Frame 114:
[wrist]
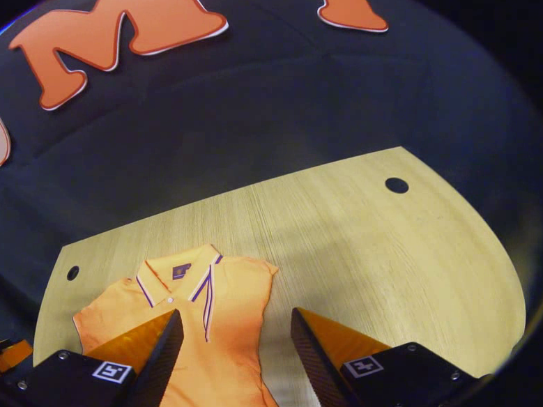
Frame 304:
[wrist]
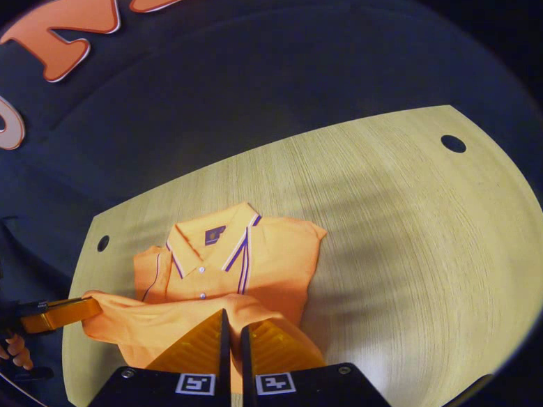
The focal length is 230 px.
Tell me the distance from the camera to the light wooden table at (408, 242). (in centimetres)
24.2 cm.
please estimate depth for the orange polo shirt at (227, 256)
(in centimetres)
30.2 cm.
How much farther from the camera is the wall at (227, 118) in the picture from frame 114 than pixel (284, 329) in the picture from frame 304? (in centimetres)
25.8 cm.
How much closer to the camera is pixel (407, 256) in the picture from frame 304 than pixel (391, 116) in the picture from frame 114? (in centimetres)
21.2 cm.
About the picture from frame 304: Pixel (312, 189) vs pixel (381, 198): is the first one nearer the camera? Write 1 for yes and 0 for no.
0
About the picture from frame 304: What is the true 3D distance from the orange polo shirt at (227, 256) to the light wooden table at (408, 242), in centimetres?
24.8 cm.
